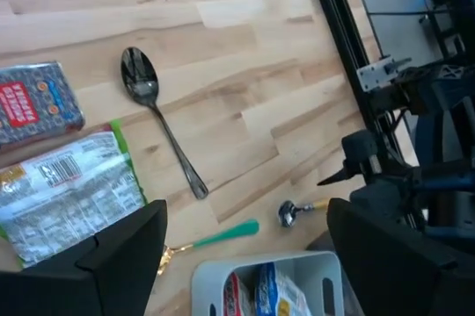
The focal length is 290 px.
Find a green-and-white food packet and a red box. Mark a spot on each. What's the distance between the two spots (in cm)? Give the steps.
Green-and-white food packet: pixel (57, 197), depth ~ 25.1 cm
Red box: pixel (17, 104), depth ~ 24.2 cm
Gap across the image ~ 8.7 cm
Depth gap = 25.1 - 24.2 = 0.9 cm
Total distance = sqrt(gap across the image**2 + depth gap**2) = sqrt(8.7**2 + 0.9**2) = 8.7 cm
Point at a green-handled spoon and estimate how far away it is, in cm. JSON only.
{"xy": [224, 236], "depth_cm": 38.7}
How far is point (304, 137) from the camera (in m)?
0.509
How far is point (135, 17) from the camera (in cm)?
36.2
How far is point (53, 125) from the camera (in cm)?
25.5
